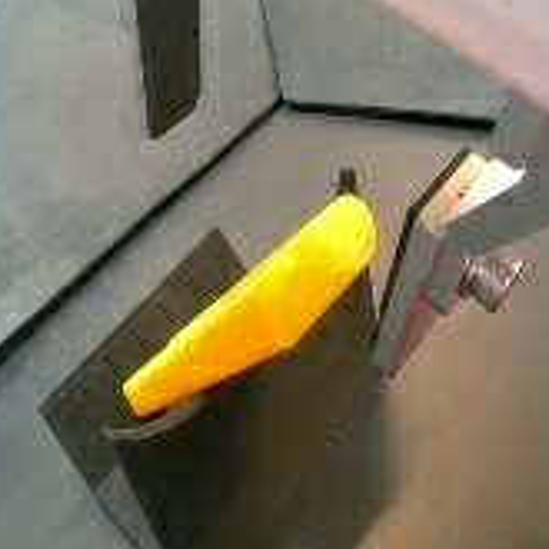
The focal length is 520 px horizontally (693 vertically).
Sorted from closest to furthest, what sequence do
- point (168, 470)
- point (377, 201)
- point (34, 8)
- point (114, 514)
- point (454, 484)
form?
1. point (168, 470)
2. point (454, 484)
3. point (114, 514)
4. point (377, 201)
5. point (34, 8)

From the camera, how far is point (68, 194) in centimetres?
38.5

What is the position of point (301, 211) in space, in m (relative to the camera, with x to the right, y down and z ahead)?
(0.017, -0.032, 0.357)

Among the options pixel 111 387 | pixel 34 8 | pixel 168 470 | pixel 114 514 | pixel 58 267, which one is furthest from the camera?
pixel 34 8

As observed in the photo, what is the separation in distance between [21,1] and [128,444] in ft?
1.25

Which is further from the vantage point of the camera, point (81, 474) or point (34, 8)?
point (34, 8)

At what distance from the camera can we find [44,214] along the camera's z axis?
0.37m

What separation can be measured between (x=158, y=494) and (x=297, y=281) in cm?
7.4

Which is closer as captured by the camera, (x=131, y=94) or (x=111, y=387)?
(x=111, y=387)

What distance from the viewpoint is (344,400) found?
22.9 cm

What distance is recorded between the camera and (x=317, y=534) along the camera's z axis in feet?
0.65

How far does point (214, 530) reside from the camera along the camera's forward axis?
0.18m

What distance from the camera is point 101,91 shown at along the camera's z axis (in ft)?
1.39

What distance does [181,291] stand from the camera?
0.28 metres

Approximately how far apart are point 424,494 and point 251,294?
11.2cm

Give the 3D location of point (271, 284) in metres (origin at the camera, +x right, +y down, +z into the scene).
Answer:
(-0.001, 0.002, 0.123)

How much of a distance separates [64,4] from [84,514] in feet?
1.11

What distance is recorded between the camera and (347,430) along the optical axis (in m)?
0.23

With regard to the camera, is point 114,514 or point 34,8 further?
point 34,8

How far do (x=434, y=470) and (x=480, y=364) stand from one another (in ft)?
0.16

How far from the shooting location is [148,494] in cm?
15.7

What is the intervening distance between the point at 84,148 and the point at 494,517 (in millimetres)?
343

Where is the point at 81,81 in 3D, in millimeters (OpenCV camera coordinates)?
(-157, -118, 420)
